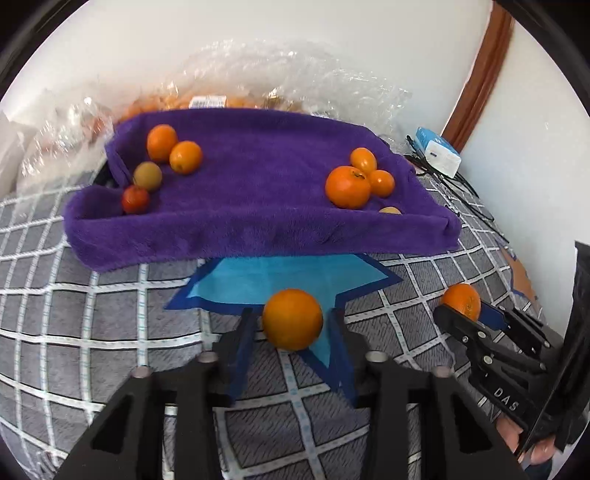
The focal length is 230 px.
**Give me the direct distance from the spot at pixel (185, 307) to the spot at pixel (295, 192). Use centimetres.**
13.7 cm

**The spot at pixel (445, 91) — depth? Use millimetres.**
371 mm

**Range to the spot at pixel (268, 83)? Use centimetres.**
29.7 cm

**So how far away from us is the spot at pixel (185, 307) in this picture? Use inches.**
4.8 in

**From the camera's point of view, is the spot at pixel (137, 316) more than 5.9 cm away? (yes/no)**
yes

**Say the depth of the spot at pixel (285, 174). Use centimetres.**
21.6 cm

